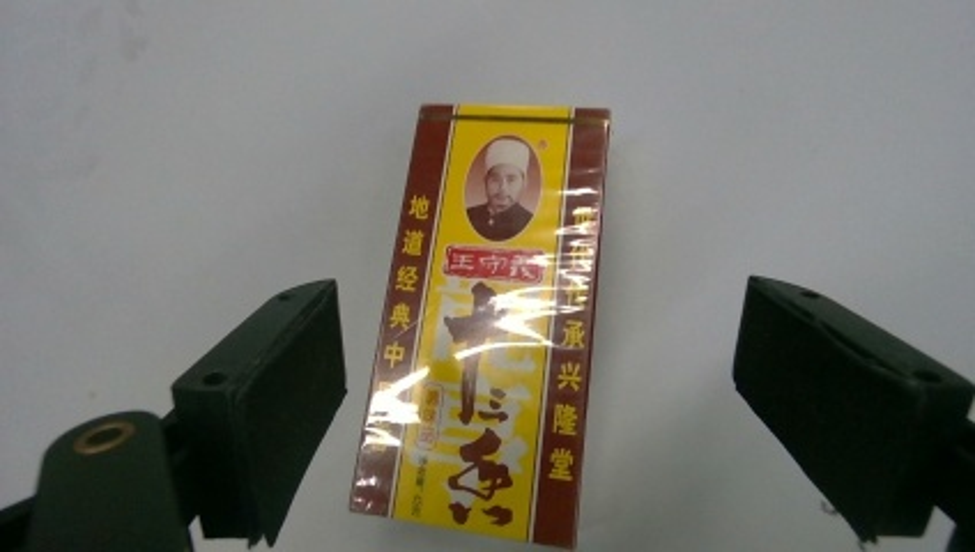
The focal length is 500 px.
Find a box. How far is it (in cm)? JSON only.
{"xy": [467, 465], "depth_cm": 12.7}
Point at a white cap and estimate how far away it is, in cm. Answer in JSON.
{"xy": [507, 150], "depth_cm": 14.7}
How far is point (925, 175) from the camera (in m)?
0.151
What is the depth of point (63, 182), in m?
0.199
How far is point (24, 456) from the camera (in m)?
0.171
